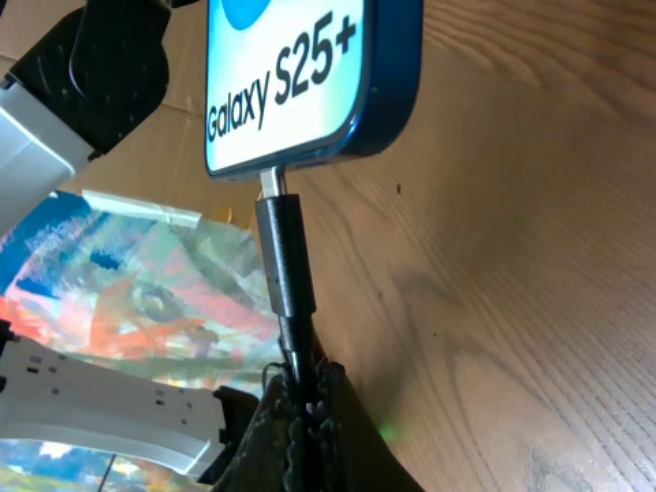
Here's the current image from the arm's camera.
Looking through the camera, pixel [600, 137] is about 31.5 cm away.
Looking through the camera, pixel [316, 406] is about 8.3 cm away.
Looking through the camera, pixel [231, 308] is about 108.2 cm away.
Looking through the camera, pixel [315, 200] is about 68.8 cm away.
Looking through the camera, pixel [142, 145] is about 79.6 cm away.
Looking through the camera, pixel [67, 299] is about 93.0 cm away.
